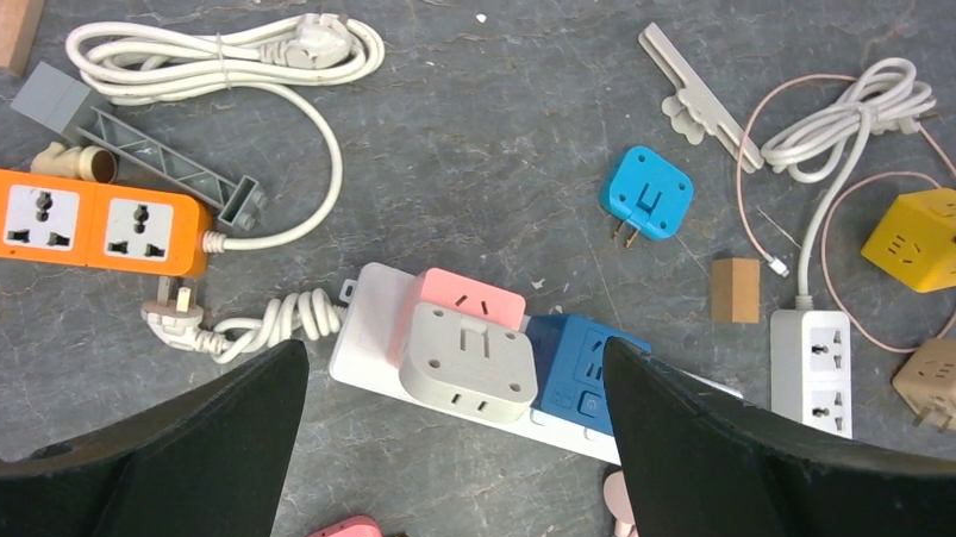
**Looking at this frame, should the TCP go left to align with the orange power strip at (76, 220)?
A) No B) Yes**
B)

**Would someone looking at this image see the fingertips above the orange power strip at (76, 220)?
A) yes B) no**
B)

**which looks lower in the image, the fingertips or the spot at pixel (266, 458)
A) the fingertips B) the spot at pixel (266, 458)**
B)

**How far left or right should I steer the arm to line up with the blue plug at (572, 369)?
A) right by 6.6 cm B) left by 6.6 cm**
A)

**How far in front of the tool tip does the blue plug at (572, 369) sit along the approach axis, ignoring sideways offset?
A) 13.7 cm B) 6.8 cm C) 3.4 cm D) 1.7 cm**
B)

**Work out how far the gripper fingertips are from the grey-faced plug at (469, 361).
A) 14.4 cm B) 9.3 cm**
B)

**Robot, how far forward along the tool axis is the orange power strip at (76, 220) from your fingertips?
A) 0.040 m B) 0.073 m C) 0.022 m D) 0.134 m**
D)

